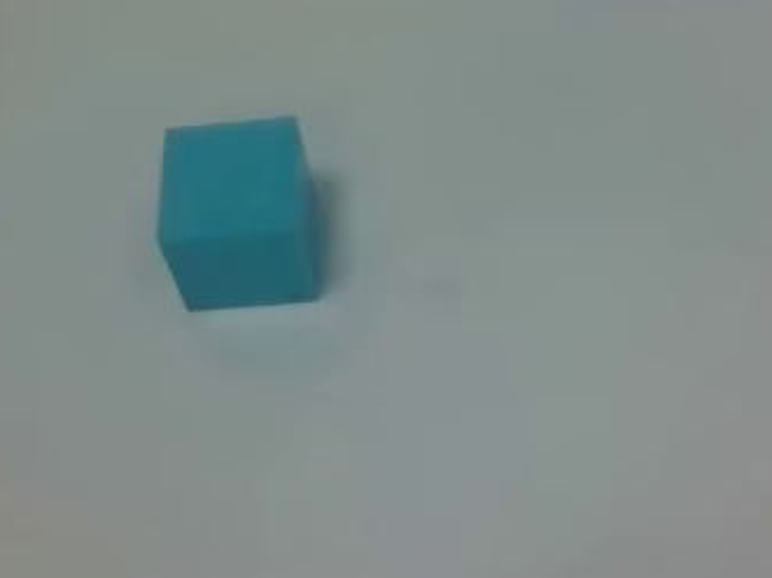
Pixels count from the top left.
> Is the target, the cyan-blue cube at (236, 213), left or right of where the fingers are?
Left.
> Teleop check — nudging the hand 4.6 inches forward, would it still be short of the cyan-blue cube at (236, 213)? Yes or no?
Yes
